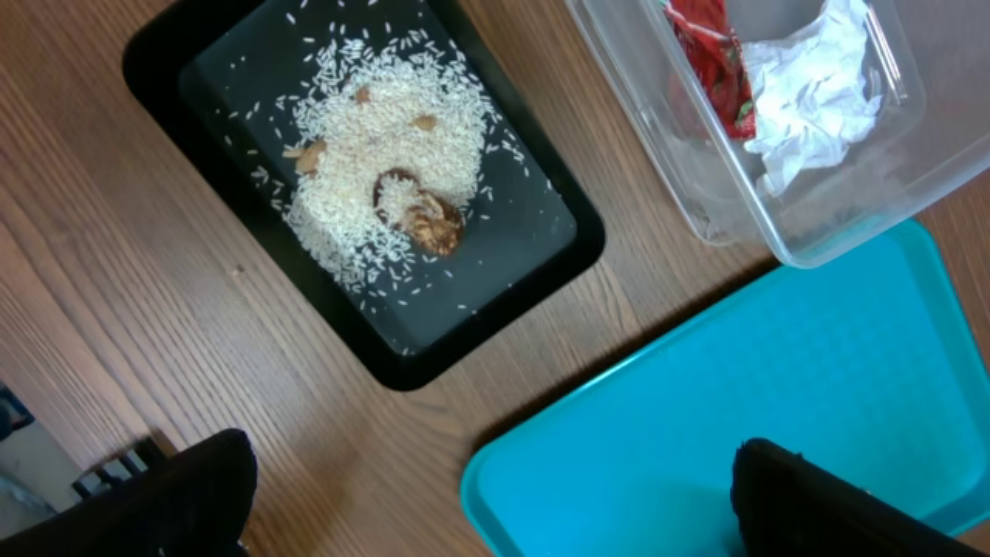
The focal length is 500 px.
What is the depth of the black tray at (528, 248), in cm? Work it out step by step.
Actual span ≈ 19.9 cm
Edge pixels: (256, 239), (485, 47)
Apparent span = √((485 − 256)² + (239 − 47)²) = 299 px
Depth = focal length × actual span ÷ apparent span = 500 × 19.9 ÷ 299 = 33.3 cm
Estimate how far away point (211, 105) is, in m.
0.326
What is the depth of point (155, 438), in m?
0.374
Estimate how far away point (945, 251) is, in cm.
39.5
